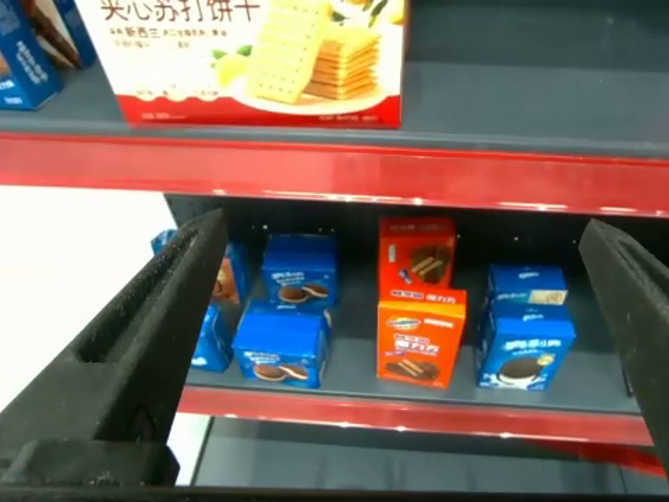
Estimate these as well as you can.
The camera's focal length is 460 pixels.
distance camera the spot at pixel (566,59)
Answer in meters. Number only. 0.398
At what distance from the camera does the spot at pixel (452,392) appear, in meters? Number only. 0.615
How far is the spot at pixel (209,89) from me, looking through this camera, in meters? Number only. 0.311
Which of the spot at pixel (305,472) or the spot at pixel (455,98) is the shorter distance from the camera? spot at pixel (455,98)
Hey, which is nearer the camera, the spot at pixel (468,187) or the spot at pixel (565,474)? spot at pixel (468,187)
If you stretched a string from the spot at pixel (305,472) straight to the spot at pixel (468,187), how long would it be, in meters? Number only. 0.793
